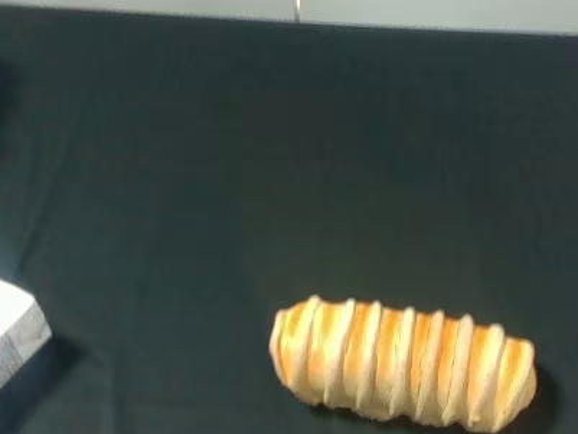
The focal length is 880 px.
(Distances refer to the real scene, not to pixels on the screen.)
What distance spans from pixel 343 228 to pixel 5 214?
0.225m

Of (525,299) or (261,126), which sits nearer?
(525,299)

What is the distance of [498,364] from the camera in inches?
17.63

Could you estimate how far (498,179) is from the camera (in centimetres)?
60.8

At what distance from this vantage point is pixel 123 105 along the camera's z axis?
67.0 centimetres

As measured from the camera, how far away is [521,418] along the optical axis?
483mm

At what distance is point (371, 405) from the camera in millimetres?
465

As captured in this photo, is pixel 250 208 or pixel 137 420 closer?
pixel 137 420

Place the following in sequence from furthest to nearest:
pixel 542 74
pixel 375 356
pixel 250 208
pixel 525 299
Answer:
pixel 542 74
pixel 250 208
pixel 525 299
pixel 375 356

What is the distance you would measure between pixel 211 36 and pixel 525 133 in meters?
0.264

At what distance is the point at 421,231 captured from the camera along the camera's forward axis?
578 mm

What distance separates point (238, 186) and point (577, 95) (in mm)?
268

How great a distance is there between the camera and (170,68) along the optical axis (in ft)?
2.291

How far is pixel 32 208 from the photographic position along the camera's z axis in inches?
23.74

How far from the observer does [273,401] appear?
498 mm

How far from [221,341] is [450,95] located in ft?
0.895

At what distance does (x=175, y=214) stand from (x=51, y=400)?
15.2 centimetres

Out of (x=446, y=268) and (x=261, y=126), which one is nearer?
(x=446, y=268)

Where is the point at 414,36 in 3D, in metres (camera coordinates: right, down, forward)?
(0.102, -0.146, 0.718)

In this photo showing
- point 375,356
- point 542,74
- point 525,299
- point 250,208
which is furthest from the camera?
point 542,74

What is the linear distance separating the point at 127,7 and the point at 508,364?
1.547ft

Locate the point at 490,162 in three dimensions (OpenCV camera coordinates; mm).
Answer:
(143, -39, 619)

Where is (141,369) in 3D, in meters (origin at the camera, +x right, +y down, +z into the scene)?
(-0.086, 0.089, 0.515)
